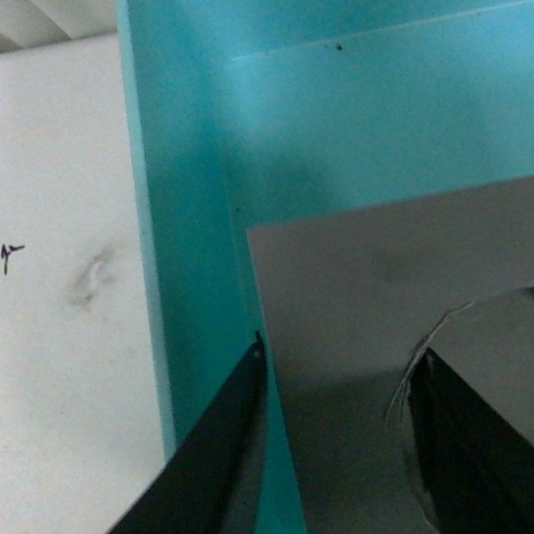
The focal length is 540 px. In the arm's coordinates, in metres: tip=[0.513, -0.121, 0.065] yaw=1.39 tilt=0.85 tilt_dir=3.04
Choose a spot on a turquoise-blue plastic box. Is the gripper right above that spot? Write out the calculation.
Turquoise-blue plastic box: at (326, 58)
Where the gripper would land: (327, 347)
Offset right in the picture ≈ 0.004 m
Offset up in the picture ≈ 0.153 m
Picture right, in the arm's axes = (cos(yaw), sin(yaw)) = (cos(1.39), sin(1.39)) = (0.180, 0.984)
Picture up, in the arm's axes = (-sin(yaw), cos(yaw)) = (-0.984, 0.180)
Move = offset right * picture right + offset up * picture up = 0.004 * (0.180, 0.984) + 0.153 * (-0.984, 0.180) = (-0.150, 0.031) m
Goal = tip + move = (0.513, -0.121) + (-0.150, 0.031) = (0.363, -0.090) m
Distance to move = sqrt((-0.150)^2 + 0.031^2) = 0.153 m
Lined up (within 0.02 m)? 0.153 >= 0.02, so no
